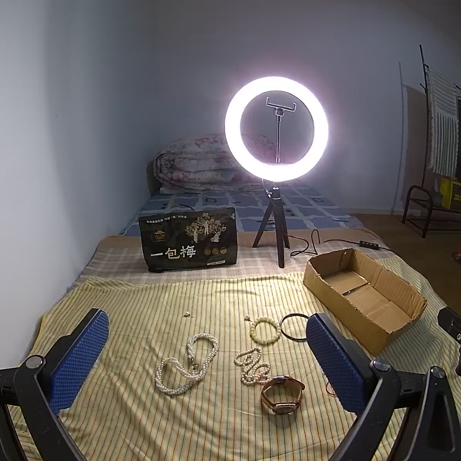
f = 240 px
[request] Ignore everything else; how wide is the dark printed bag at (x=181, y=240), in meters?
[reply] 0.144 meters
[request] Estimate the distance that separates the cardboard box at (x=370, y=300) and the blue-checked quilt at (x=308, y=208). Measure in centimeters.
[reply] 69.5 centimeters
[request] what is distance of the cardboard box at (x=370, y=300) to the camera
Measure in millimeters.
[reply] 430 millimeters
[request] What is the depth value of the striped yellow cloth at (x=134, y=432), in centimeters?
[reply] 23.8 centimeters
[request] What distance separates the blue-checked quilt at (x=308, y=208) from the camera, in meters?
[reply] 1.050 meters
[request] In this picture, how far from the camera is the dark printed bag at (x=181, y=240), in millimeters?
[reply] 585 millimeters
